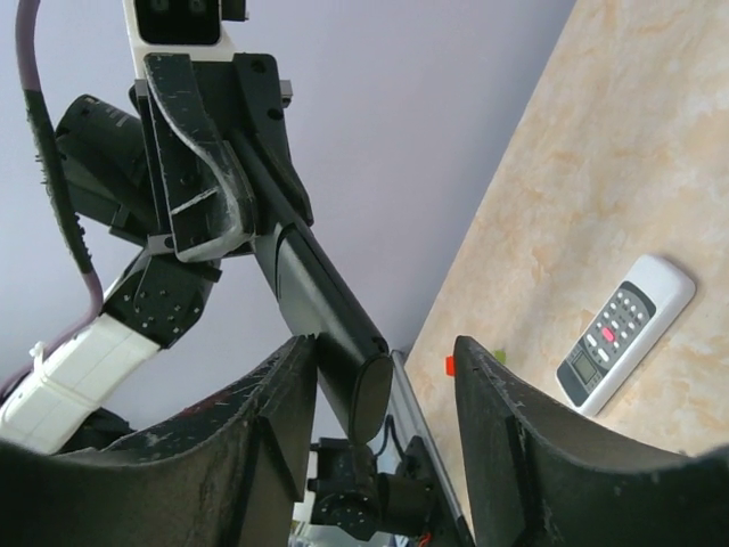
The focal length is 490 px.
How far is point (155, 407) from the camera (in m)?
0.797
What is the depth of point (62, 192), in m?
0.229
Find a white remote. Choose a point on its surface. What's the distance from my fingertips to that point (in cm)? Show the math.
Where the fingertips would meet: at (383, 345), depth ≈ 14.9 cm
White remote: at (653, 295), depth ≈ 35.9 cm
Ahead = object depth − fingertip depth = 35.9 − 14.9 = 21.0 cm
Right of the fingertips ≈ 19.2 cm
Down from the fingertips ≈ -0.7 cm
Total distance = √(ahead² + right² + down²) = √(21.0² + 19.2² + (-0.7)²) = 28.5 cm
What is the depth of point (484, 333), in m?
0.591
